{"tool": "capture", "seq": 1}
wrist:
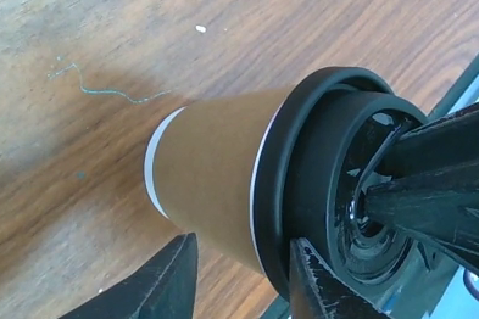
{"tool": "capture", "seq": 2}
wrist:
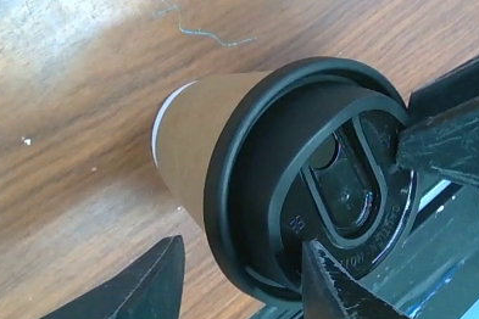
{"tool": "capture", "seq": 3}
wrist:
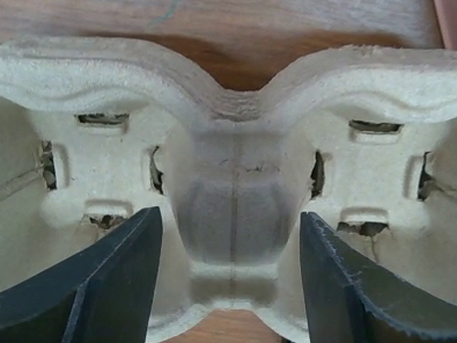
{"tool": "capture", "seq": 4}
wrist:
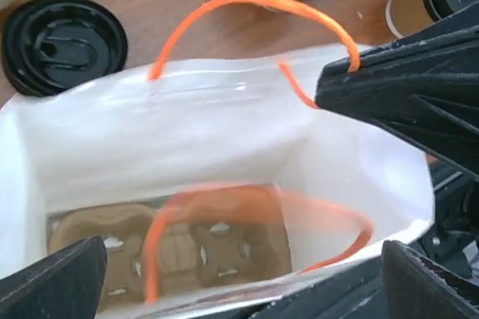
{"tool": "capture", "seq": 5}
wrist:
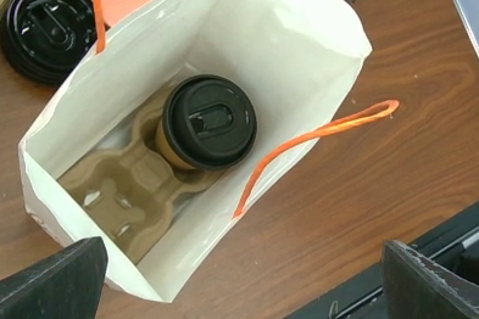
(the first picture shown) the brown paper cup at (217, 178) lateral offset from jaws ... 0.9 centimeters left.
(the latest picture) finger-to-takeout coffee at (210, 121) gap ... 28.5 centimeters.
